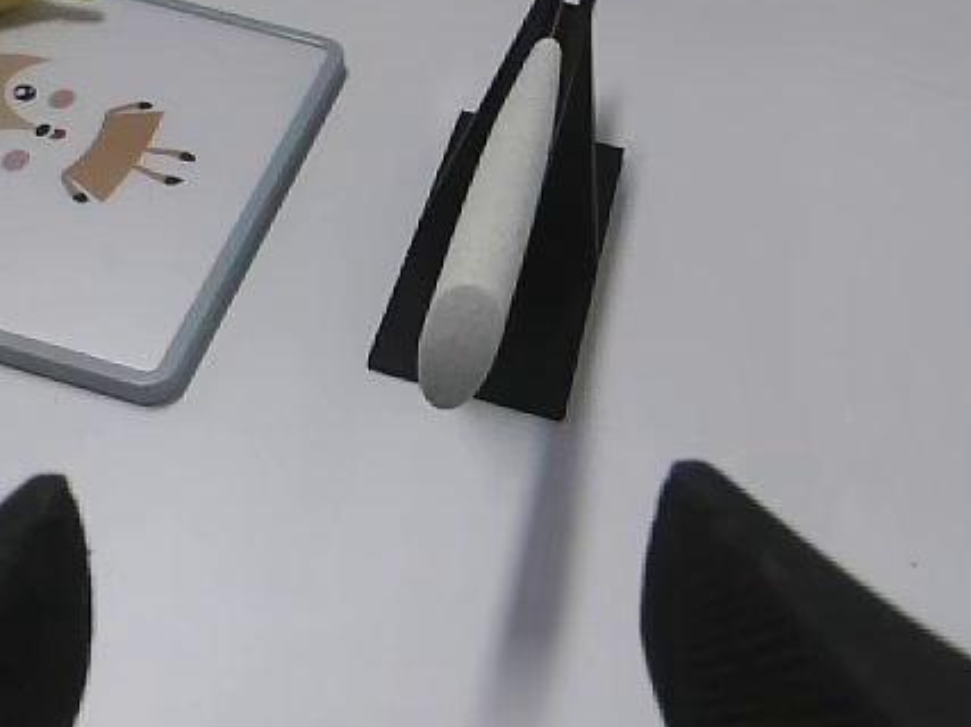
How far must the jaws travel forward to reach the level of the handle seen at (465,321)?
Options: 3 inches | 6 inches
6 inches
How should I move, left or right, to get my gripper in line with the handle?
Options: right | left
right
